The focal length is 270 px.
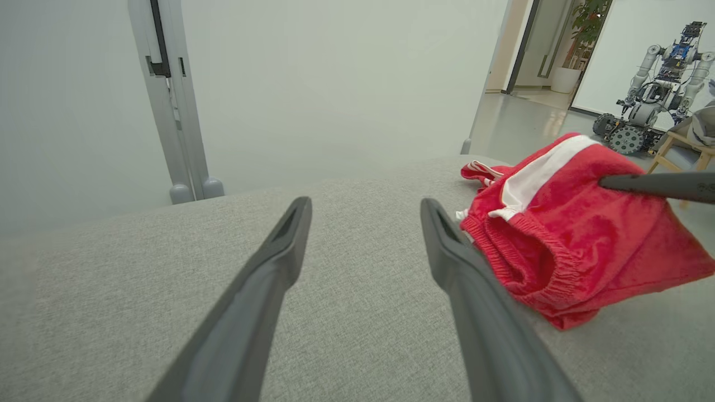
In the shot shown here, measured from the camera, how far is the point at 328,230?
11.66 inches

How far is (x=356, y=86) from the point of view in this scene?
729mm

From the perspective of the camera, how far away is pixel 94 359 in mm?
161

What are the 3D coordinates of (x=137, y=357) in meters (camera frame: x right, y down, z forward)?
(-0.141, 0.106, 0.166)

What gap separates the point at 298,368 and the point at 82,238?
26.3 centimetres

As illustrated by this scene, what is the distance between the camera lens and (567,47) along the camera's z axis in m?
3.63

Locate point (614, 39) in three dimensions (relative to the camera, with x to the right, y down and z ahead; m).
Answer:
(2.767, -1.633, 2.786)

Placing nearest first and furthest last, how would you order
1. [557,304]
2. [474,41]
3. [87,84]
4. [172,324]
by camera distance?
[172,324], [557,304], [87,84], [474,41]

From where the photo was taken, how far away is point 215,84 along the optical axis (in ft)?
1.82

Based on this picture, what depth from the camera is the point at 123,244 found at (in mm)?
256

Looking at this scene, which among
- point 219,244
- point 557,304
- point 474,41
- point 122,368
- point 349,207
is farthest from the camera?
point 474,41

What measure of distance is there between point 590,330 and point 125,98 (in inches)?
29.12

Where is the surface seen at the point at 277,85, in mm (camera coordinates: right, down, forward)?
(-182, -243, 621)

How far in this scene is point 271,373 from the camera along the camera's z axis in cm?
16.7

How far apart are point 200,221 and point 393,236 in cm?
21.3

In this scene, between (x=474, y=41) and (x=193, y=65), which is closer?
(x=193, y=65)

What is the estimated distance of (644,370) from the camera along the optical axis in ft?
0.65

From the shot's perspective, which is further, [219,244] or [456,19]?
[456,19]

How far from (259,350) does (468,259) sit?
0.190ft

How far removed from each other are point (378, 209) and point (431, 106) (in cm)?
68.2

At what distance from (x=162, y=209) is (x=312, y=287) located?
0.24 metres

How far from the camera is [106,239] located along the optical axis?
0.26m

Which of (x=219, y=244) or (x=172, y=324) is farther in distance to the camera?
(x=219, y=244)
